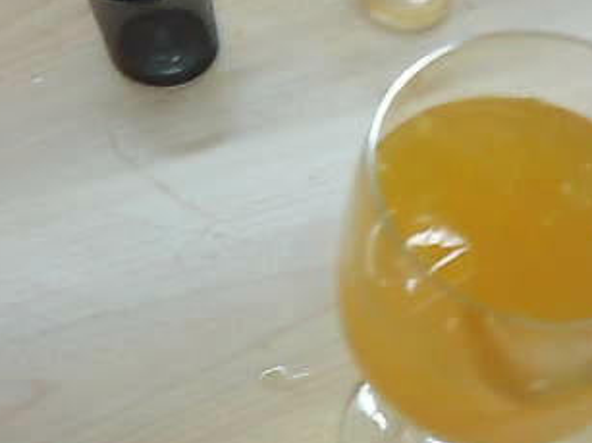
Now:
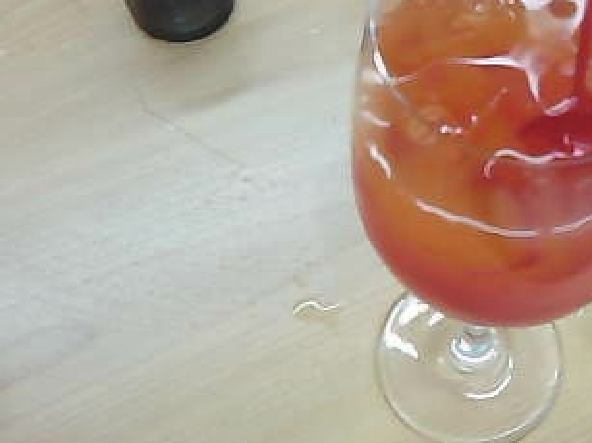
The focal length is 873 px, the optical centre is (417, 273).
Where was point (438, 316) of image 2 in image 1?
hidden
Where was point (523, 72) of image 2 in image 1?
moved
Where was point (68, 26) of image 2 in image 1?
[43, 59]
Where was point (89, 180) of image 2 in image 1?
[53, 224]
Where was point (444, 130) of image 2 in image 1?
moved
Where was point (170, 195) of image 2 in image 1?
[138, 246]
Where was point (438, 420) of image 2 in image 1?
out of view
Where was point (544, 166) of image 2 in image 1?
moved
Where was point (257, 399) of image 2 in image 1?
out of view
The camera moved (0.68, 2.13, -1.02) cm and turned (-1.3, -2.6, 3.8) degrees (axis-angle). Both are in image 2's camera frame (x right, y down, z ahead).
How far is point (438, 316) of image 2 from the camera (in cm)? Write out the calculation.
In image 1: hidden, so can't triangulate
Depth ≈ 35.1 cm
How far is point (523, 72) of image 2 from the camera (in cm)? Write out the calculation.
In image 1: it moved, so can't triangulate
Depth ≈ 17.3 cm
